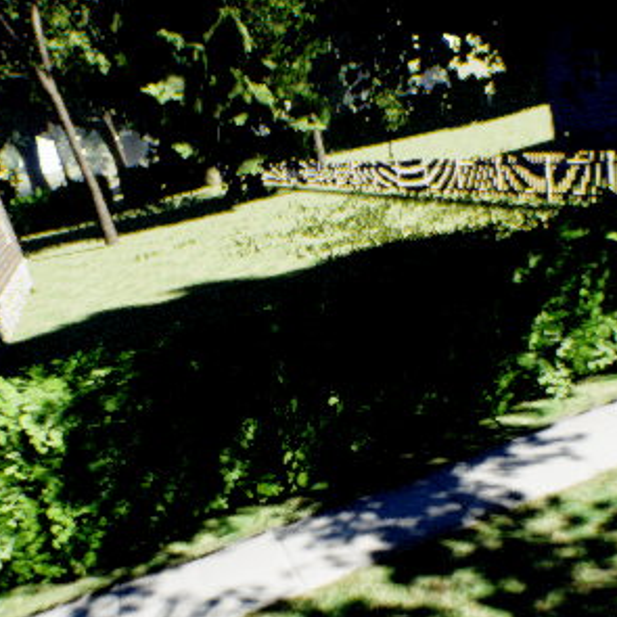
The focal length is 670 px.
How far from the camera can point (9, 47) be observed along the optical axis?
34.0 meters

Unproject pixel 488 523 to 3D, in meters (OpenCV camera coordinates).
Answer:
(1.68, 2.02, 6.00)

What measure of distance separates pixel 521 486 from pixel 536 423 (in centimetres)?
133

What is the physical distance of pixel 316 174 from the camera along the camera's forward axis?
1555 inches

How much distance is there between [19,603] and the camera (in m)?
6.56

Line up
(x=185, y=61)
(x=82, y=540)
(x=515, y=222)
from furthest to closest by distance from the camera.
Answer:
1. (x=185, y=61)
2. (x=515, y=222)
3. (x=82, y=540)

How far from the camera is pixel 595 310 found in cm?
800

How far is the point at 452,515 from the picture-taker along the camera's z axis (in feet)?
20.5

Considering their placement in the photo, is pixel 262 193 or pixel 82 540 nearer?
pixel 82 540

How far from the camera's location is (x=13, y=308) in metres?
22.4

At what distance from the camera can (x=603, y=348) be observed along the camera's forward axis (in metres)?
8.09

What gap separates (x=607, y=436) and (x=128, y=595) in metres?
5.24

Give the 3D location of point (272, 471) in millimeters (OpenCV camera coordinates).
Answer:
(-403, 1859, 7336)

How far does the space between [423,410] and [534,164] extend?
14857 millimetres

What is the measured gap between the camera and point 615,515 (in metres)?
5.72

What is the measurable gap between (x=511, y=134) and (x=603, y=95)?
15476mm

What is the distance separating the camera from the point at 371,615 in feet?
16.8

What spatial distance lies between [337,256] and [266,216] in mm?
13543

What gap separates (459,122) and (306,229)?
43210 millimetres

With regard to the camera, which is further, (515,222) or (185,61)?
(185,61)

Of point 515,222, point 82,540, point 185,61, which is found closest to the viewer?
point 82,540

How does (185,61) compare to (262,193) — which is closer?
(262,193)

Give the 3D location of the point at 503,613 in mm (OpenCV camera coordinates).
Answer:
(1509, 2361, 4844)
